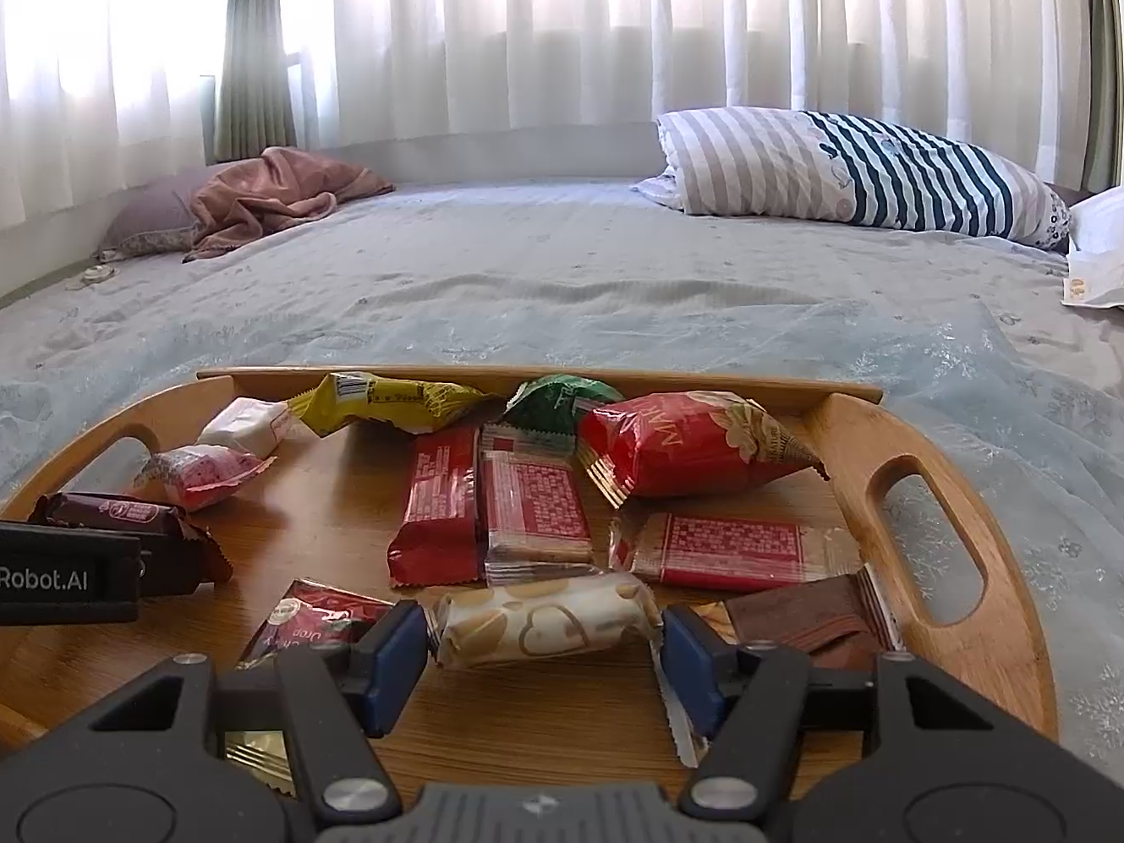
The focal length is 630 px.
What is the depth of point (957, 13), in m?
0.998
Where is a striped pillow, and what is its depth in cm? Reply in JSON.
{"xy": [735, 161], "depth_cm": 93.9}
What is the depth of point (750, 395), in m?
0.288
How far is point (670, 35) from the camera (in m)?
1.223
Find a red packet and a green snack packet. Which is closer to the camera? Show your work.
Red packet: at (434, 550), depth ≈ 20.2 cm
Green snack packet: at (551, 402), depth ≈ 25.7 cm
Depths: 20.2 < 25.7
Answer: red packet
